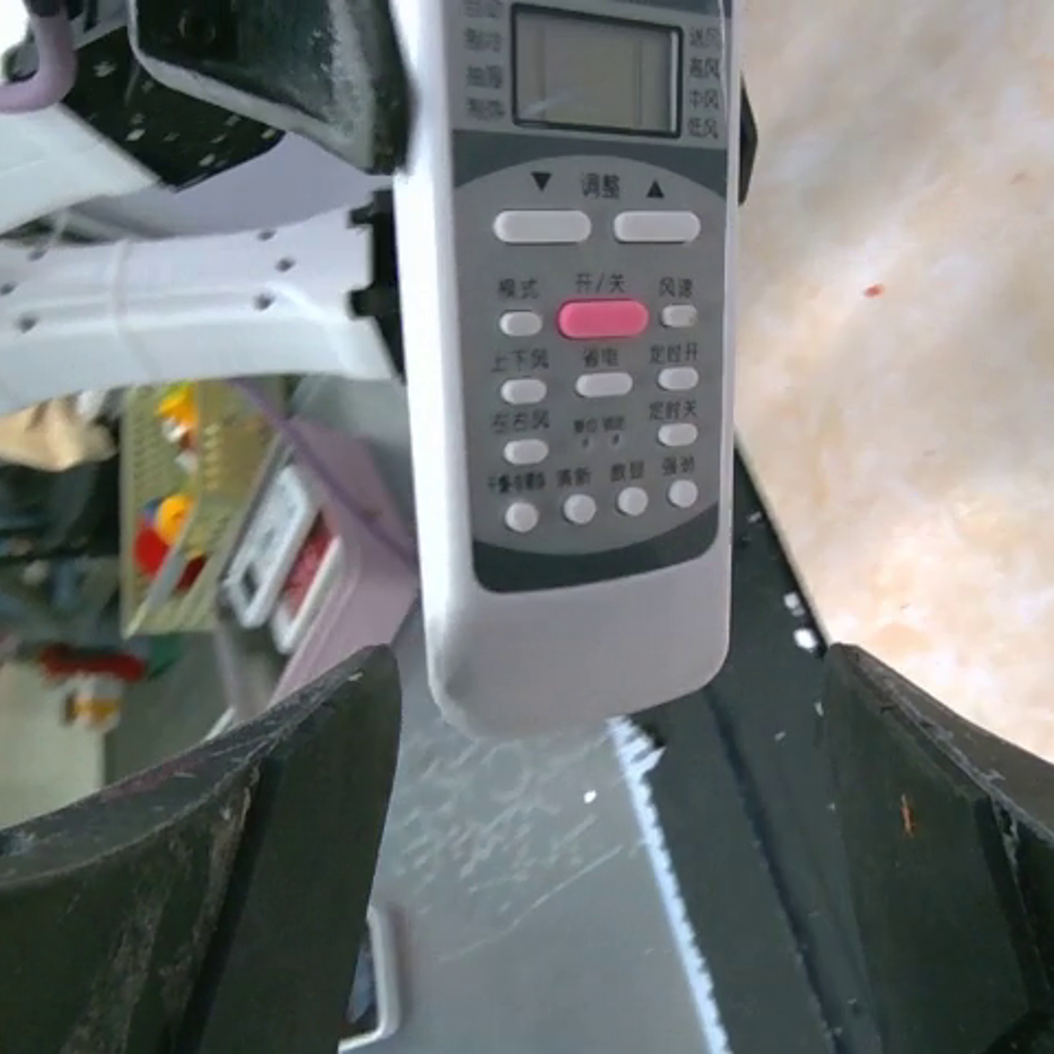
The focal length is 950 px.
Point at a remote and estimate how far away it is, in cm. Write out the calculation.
Pixel: (585, 330)
Opposite edges: (407, 367), (732, 367)
Span in pixels = 732 - 407 = 325 px
Physical span ≈ 5.2 cm
Distance = focal length * physical span / span in pixels = 950 * 5.2 / 325 = 15.2 cm
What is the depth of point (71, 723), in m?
4.109
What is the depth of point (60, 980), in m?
0.059
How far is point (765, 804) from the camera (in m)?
0.405
